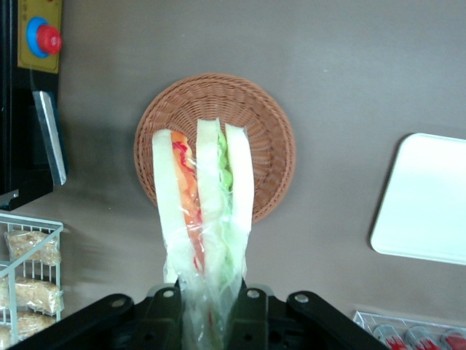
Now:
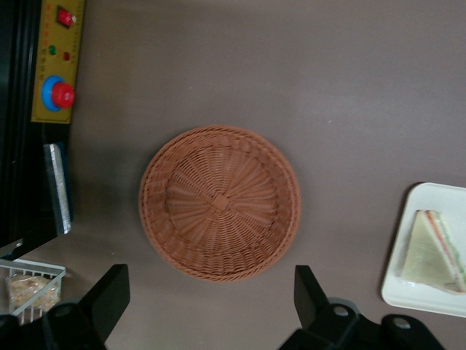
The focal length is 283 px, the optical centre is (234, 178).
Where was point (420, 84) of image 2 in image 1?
[417, 30]
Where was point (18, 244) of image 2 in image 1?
[14, 195]
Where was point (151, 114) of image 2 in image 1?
[143, 63]
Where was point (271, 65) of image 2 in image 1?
[266, 10]
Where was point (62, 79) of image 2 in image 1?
[47, 22]
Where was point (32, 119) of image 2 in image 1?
[18, 65]
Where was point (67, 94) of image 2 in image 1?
[53, 38]
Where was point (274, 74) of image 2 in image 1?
[269, 21]
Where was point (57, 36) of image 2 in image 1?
out of view
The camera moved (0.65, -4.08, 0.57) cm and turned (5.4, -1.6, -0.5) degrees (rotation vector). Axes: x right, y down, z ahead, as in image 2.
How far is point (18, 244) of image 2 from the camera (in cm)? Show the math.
In image 1: (14, 195)
Lens distortion: small
Corrected for the turn = (14, 195) rotated by (-5.4, 1.6, 0.5) degrees = (24, 219)
Shift in y = 219 - 244 = -25 px
Pixels from centre = 219 - 178 = 41 px
Depth = (focal length × move down - pixels from centre × move ahead) / shift = (283 × (-4.08) - 41 × 0.57) / (-25) = (-1154.64 - 23.37) / (-25) = -1178.01 / (-25) = 47.1 cm
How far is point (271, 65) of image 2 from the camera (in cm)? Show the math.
In image 1: (266, 10)
Lens distortion: small
Corrected for the turn = (266, 10) rotated by (-5.4, 1.6, 0.5) degrees = (274, 44)
Shift in y = 44 - 65 = -21 px
Pixels from centre = 44 - 178 = -134 px
Depth = (focal length × move down - pixels from centre × move ahead) / shift = (283 × (-4.08) - (-134) × 0.57) / (-21) = (-1154.64 - (-76.38)) / (-21) = -1078.26 / (-21) = 51.3 cm
